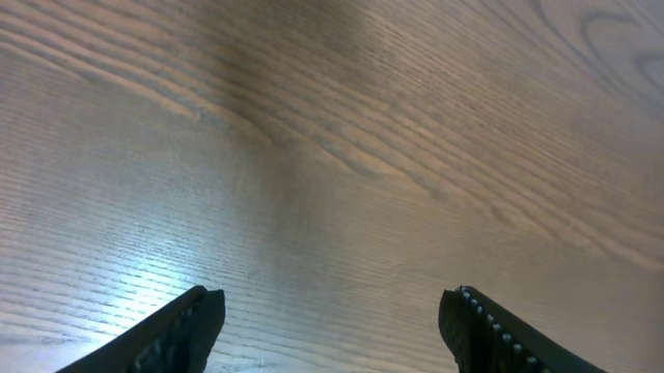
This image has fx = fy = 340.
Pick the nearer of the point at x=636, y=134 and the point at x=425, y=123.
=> point at x=425, y=123
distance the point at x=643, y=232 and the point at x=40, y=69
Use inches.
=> 26.2
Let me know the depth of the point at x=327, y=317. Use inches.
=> 12.1
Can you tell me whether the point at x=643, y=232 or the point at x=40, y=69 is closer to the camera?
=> point at x=40, y=69
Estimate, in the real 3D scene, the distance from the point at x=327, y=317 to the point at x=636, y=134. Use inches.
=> 17.8
